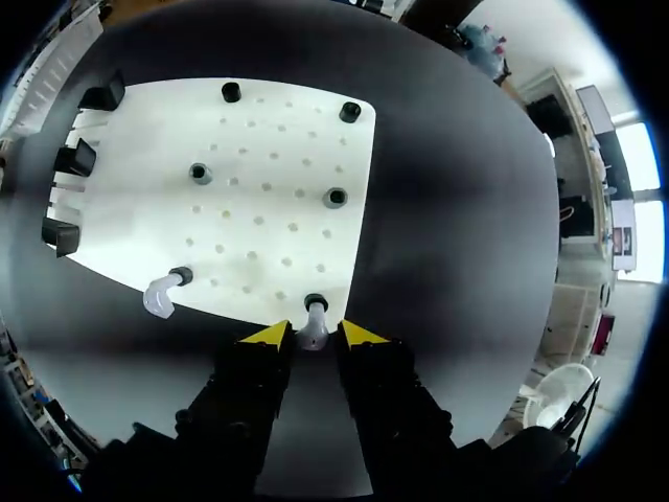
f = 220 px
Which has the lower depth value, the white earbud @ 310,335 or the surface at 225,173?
white earbud @ 310,335
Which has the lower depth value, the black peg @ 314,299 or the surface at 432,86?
black peg @ 314,299
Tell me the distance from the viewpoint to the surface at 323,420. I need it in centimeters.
13.4
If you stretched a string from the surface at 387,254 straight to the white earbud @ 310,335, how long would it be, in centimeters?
7.5
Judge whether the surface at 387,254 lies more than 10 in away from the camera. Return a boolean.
False
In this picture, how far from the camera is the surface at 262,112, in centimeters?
12.2
